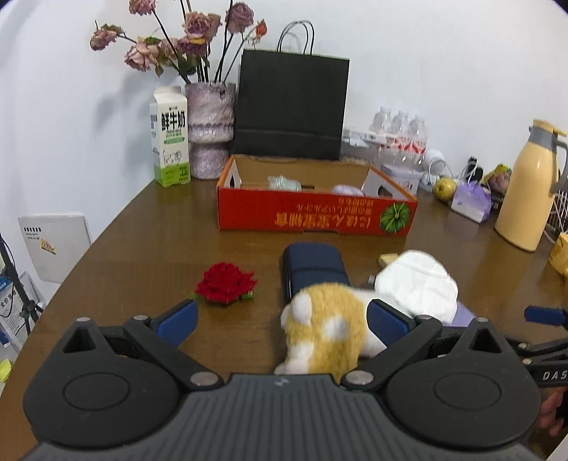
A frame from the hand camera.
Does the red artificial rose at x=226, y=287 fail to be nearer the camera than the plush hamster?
yes

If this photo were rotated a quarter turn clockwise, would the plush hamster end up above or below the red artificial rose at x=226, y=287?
below

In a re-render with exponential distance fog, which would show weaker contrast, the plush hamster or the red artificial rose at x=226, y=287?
the red artificial rose

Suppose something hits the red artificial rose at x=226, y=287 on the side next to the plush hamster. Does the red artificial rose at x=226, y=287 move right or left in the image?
left

